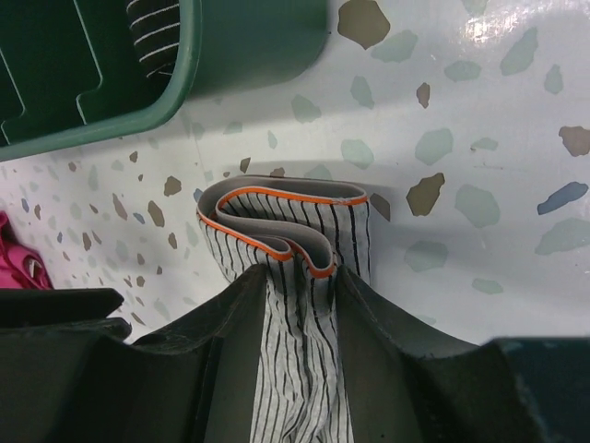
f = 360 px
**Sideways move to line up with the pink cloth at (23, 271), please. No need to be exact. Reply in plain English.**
11 in left, roughly.

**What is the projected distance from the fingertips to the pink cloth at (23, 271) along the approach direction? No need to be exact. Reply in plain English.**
5 in more.

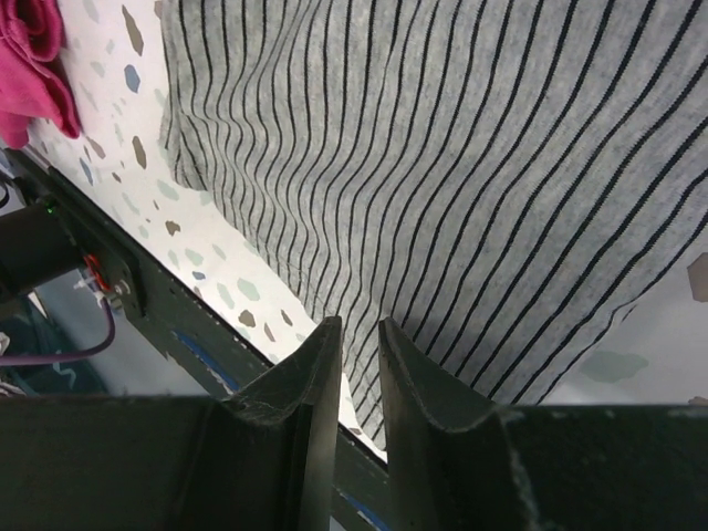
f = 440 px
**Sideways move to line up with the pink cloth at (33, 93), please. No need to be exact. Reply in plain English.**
8 in left, roughly.

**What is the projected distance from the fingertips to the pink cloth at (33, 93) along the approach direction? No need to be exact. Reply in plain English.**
7 in more.

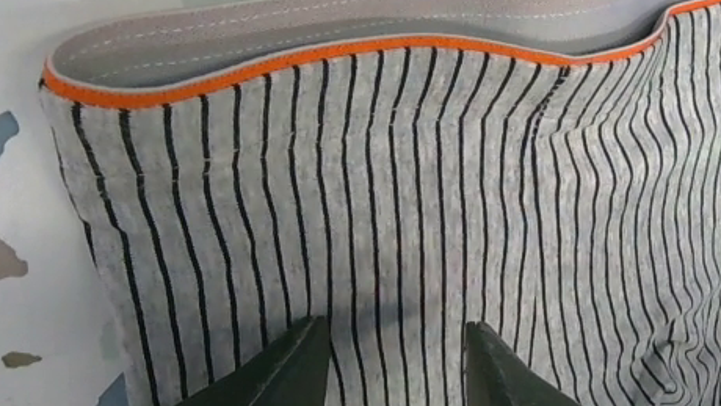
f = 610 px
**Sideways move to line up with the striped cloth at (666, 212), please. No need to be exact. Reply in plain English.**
3 in right, roughly.

